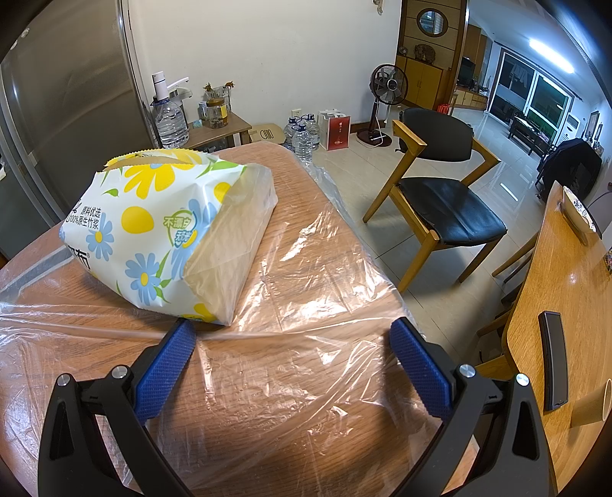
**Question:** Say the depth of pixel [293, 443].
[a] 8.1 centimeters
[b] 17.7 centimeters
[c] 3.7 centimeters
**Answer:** a

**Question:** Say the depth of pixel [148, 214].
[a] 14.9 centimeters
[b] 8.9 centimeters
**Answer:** b

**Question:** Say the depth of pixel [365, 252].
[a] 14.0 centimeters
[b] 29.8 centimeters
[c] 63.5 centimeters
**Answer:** a

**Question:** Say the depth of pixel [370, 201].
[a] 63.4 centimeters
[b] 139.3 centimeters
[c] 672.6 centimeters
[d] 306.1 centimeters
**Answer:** b

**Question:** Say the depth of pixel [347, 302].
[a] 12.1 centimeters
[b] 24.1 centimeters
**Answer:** a

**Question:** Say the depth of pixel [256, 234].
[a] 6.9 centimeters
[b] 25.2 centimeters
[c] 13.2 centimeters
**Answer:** c

